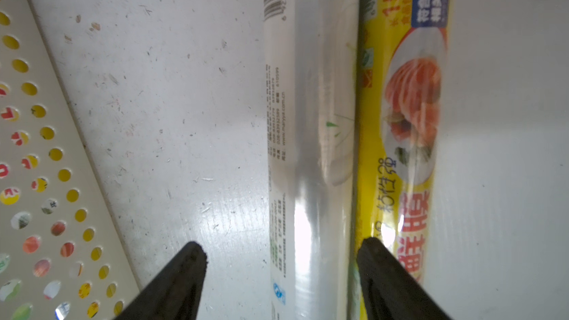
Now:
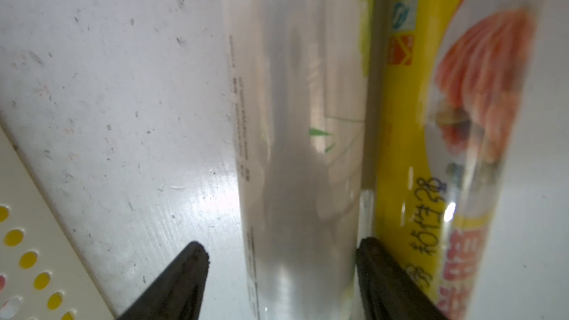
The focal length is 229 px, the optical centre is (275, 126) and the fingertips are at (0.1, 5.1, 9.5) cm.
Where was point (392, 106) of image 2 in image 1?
[363, 113]
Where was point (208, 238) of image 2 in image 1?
[230, 221]
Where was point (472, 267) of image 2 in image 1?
[420, 221]
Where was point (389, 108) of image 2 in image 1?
[361, 114]
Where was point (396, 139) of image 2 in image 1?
[368, 133]
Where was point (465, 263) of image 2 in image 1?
[414, 218]
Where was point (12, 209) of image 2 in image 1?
[80, 193]
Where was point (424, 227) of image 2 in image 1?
[385, 192]
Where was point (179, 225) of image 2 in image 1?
[207, 211]
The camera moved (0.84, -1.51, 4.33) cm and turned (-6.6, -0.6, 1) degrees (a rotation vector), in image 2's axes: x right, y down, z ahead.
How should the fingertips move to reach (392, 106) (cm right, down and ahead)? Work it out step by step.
Match in image 1: (363, 113)
Lens distortion: small
Without the rotation = (363, 113) rotated by (6.6, 0.6, -1) degrees = (367, 85)
Parallax in x = 367 - 392 = -25 px
Pixels from centre = 367 - 275 = 92 px
Depth = (focal length × move right - pixels from centre × move ahead) / parallax = (229 × 0.84 - 92 × 4.33) / (-25) = (192.36 - 398.36) / (-25) = -206 / (-25) = 8.2 cm
Right of the camera = (x - centre x) × depth / focal length = (392 - 275) × 8.2 / 229 = 4.2 cm
Down from the camera = (y - centre y) × depth / focal length = (106 - 126) × 8.2 / 229 = -0.7 cm
From the fingertips = (right, down, depth) - fingertips = (4.2, -0.7, 8.2) - (0.1, 5.1, 9.5) = (4.1, -5.8, -1.3) cm
Between the fingers? no
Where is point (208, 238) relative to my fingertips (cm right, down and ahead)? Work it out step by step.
Match in image 1: (230, 221)
Lens distortion: small
Without the rotation = (230, 221) rotated by (6.6, 0.6, -1) degrees = (236, 192)
Parallax in y = 192 - 238 = -46 px
Pixels from centre = 192 - 126 = 66 px
Depth = (focal length × move down - pixels from centre × move ahead) / parallax = (229 × (-1.51) - 66 × 4.33) / (-46) = (-345.79 - 285.78) / (-46) = -631.57 / (-46) = 13.7 cm
Right of the camera ≈ -4.1 cm
Down from the camera ≈ 6.3 cm
From the fingertips = (right, down, depth) - fingertips = (-4.1, 6.3, 13.7) - (0.1, 5.1, 9.5) = (-4.2, 1.2, 4.2) cm
Between the fingers? no
